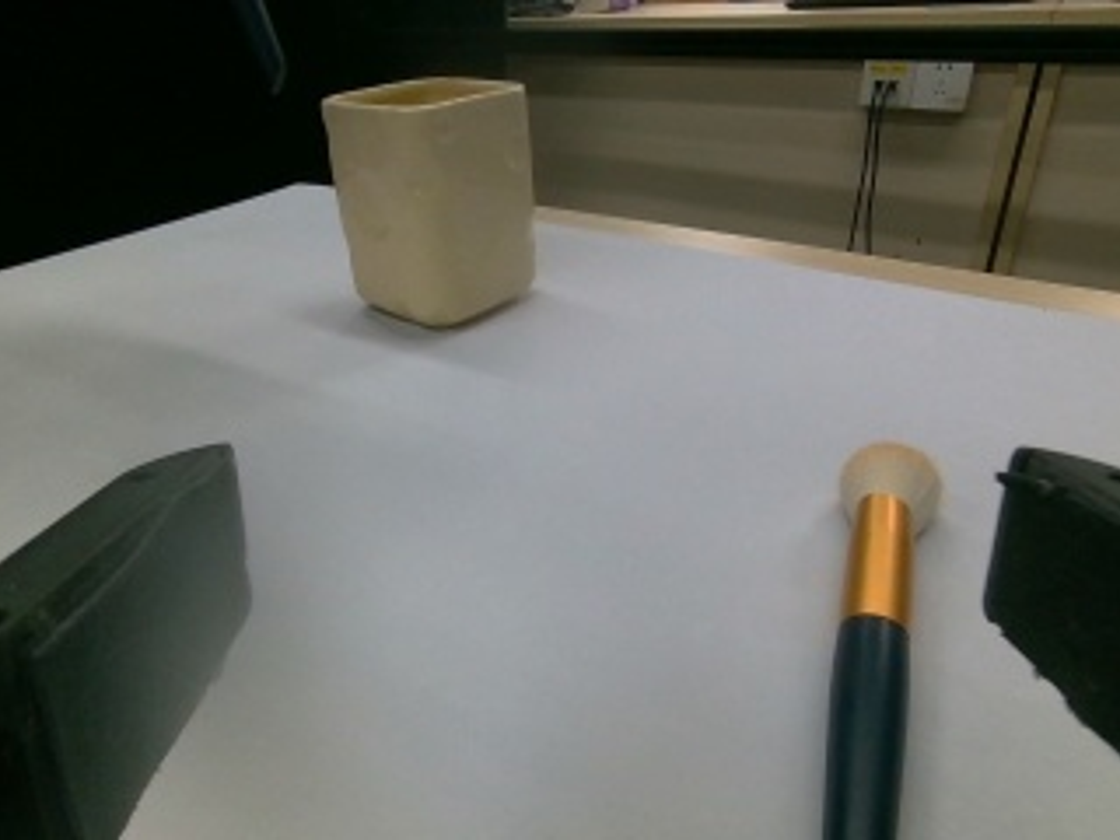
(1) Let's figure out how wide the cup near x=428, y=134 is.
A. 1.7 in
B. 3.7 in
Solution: B
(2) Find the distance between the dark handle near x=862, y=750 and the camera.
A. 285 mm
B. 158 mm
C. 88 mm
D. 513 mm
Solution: B
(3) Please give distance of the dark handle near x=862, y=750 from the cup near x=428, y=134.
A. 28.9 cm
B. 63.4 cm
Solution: A
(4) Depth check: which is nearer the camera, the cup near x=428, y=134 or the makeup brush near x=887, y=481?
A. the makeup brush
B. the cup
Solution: A
